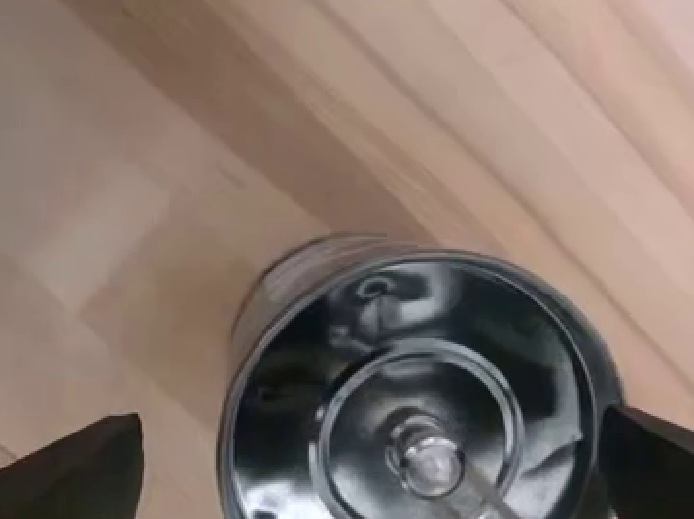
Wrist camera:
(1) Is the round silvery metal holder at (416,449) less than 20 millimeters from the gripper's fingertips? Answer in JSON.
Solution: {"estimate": true}
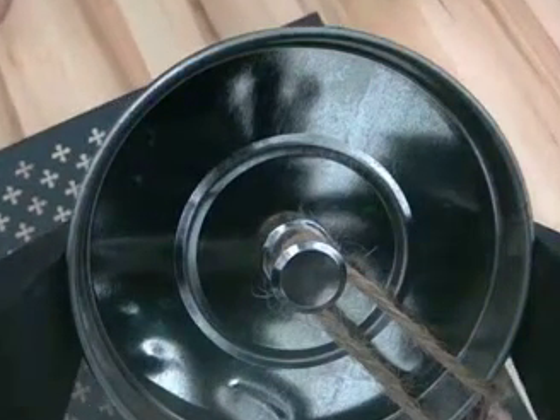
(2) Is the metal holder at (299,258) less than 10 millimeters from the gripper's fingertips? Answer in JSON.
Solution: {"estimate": false}
